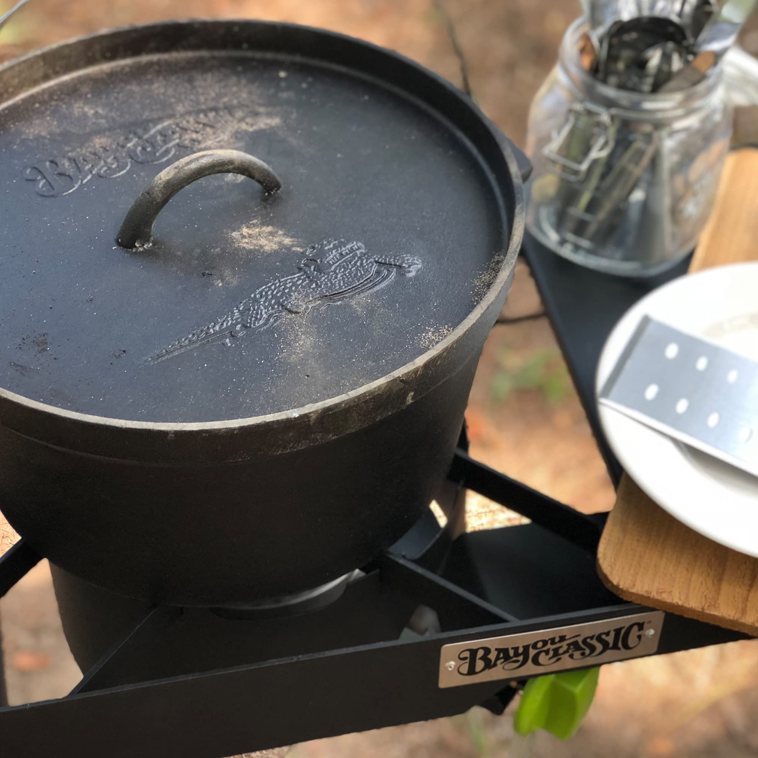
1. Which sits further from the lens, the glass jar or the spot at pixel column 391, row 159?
glass jar
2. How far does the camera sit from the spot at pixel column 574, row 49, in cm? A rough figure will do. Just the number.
86
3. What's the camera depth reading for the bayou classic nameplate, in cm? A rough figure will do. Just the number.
73
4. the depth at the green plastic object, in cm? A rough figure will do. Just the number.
78
